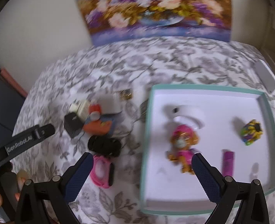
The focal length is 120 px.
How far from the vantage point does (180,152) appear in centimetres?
16.7

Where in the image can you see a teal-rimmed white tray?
[270,121]

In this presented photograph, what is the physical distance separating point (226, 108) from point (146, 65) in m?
0.23

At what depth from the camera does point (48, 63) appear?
62.1 cm

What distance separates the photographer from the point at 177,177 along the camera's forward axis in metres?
0.17

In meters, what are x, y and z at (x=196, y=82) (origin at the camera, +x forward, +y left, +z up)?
(0.250, -0.139, 0.071)

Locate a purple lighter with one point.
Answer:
[228,165]

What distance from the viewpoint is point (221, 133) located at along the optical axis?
181mm

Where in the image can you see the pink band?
[101,172]

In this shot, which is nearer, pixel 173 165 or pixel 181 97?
pixel 173 165

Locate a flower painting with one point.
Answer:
[156, 10]

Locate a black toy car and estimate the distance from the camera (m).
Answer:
(103, 145), 0.206 m

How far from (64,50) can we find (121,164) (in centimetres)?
70.0

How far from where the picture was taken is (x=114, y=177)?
19.5 centimetres

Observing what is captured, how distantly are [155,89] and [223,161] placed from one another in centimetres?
19.5

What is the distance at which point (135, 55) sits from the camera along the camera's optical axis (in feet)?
1.16

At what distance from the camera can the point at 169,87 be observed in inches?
9.16

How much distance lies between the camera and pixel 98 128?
23.1 cm

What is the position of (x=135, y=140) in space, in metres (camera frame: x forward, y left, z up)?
(0.221, 0.003, -0.055)

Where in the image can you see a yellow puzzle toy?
(251,132)

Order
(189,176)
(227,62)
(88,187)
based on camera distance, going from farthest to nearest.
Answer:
(227,62) → (88,187) → (189,176)

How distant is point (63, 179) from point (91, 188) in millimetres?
174

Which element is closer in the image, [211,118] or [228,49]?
[211,118]
